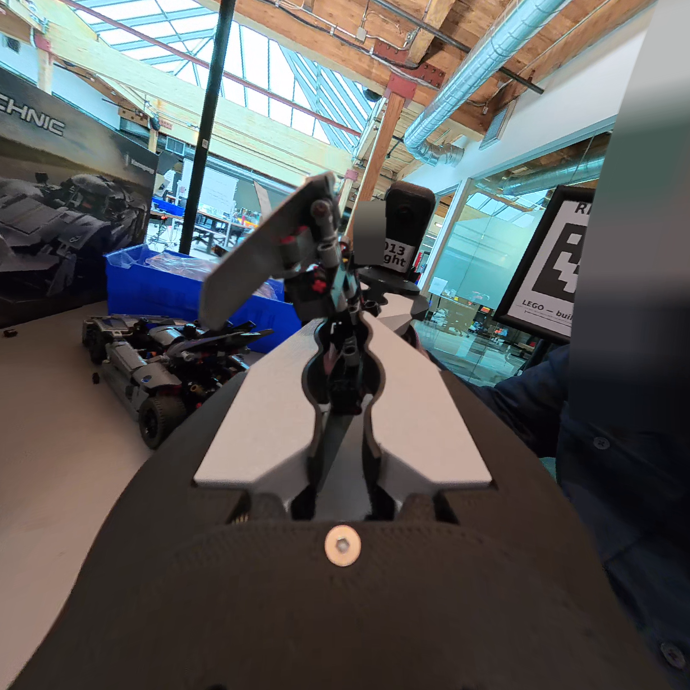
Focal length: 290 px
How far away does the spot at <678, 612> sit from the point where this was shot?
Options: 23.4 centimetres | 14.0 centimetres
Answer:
23.4 centimetres
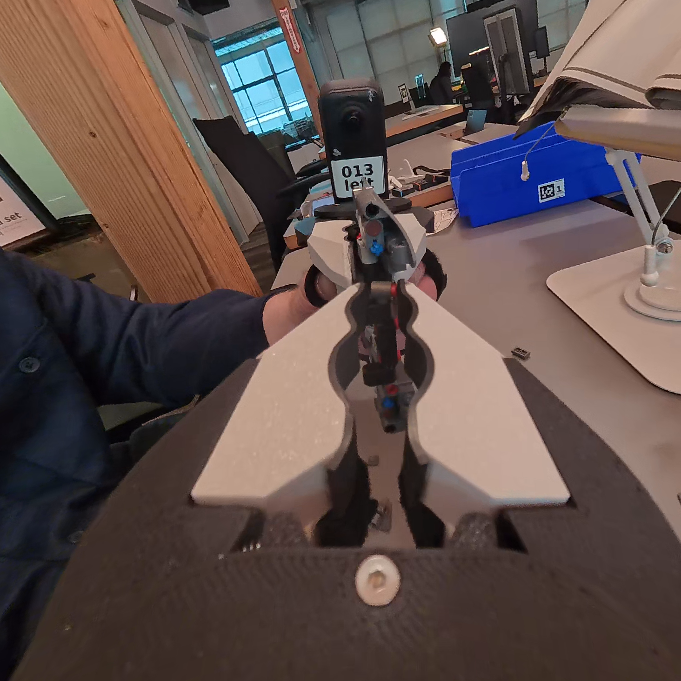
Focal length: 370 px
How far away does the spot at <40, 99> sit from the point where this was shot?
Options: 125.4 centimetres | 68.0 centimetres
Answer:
68.0 centimetres
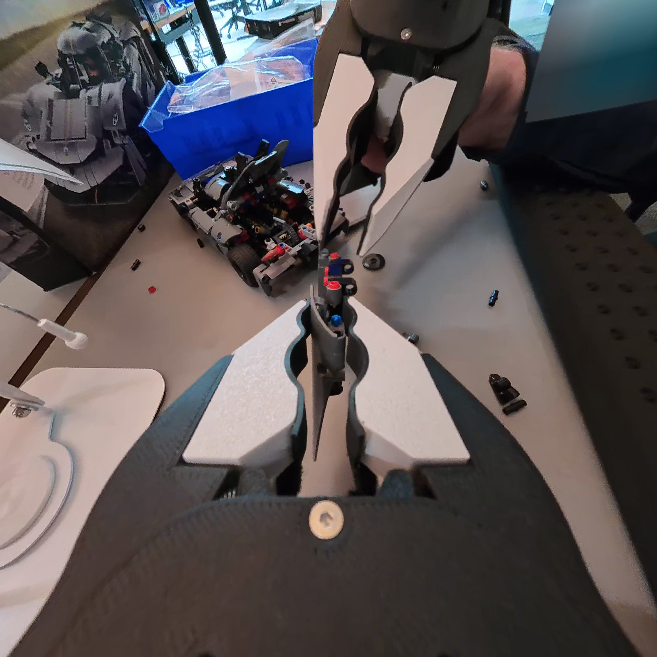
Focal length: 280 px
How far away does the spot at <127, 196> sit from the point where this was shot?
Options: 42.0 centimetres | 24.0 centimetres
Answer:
42.0 centimetres
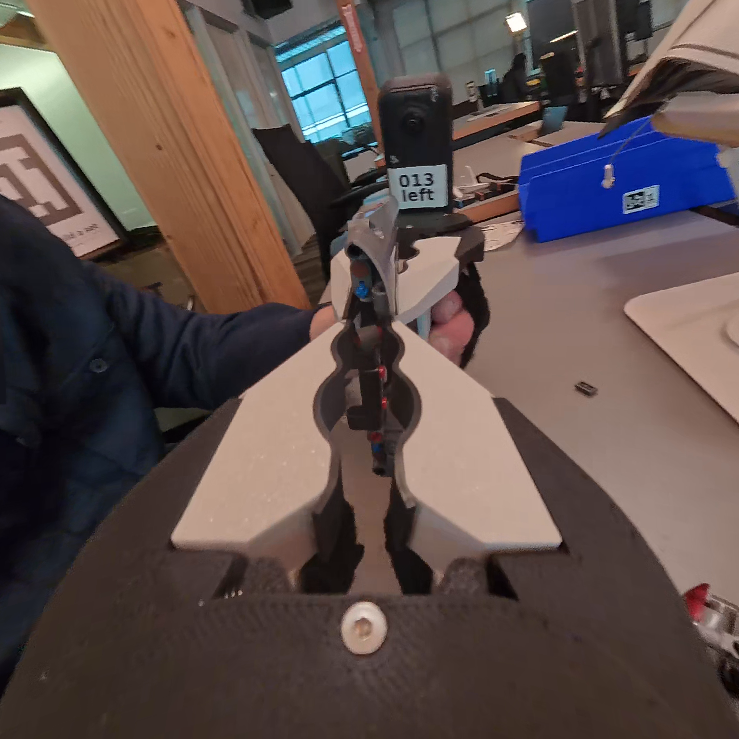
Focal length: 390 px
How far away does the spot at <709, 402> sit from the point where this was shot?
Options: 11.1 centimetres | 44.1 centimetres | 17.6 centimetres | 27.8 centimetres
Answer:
27.8 centimetres
